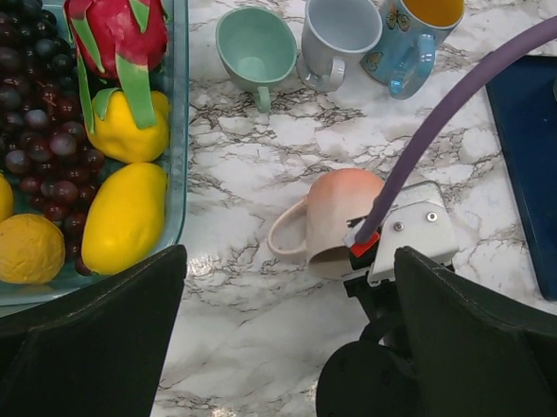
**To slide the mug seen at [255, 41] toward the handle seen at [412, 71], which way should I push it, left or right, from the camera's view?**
right

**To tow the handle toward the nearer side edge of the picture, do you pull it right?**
yes

